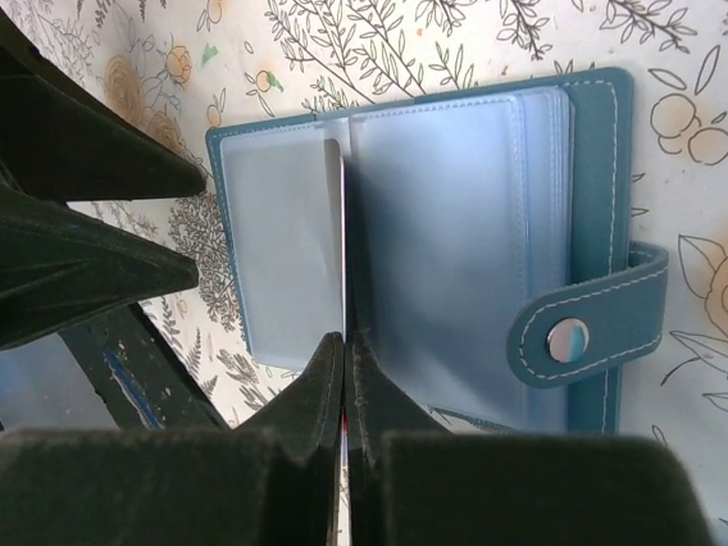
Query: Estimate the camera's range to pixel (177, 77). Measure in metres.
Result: 0.229 m
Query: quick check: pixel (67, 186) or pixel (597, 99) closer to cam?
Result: pixel (597, 99)
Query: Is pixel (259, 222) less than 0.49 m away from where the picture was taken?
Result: yes
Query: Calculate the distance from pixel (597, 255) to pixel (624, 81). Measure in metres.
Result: 0.041 m
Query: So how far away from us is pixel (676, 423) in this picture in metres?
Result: 0.134 m
